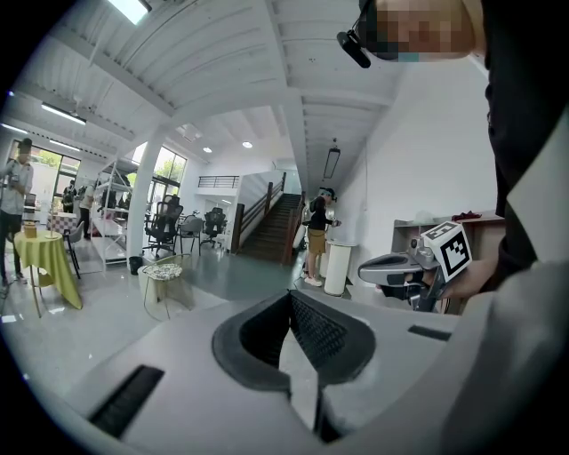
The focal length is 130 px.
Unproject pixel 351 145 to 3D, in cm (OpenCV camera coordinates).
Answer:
(124.6, -150.5, 215.3)

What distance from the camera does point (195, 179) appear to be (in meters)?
6.323

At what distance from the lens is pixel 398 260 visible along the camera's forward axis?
0.202 m

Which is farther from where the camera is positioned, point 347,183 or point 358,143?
point 347,183

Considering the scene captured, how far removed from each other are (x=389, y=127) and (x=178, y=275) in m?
2.891

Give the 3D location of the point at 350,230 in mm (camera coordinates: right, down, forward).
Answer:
(1319, 114, 2545)

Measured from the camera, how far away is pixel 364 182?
1.993 metres

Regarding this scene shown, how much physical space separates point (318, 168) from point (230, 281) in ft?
10.698

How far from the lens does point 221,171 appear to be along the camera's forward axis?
6.294m

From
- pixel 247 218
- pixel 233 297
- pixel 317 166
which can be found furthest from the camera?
pixel 247 218

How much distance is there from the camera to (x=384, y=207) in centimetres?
132.5

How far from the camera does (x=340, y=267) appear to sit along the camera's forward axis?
5.613 ft

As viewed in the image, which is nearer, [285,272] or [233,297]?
[233,297]

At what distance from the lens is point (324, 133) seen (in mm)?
2035

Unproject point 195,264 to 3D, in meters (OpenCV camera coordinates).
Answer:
(-1.537, 0.673, 1.981)

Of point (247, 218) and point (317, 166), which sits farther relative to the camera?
point (247, 218)

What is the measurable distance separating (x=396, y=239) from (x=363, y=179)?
1.546m

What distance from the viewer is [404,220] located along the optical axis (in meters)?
0.954

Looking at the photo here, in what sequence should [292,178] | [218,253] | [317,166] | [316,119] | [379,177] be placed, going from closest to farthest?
[379,177] → [316,119] → [218,253] → [317,166] → [292,178]

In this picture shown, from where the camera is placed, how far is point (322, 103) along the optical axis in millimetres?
1412

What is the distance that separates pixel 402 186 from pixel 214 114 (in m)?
2.514

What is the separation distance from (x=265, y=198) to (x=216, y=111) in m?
3.401

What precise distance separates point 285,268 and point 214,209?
2.488 m
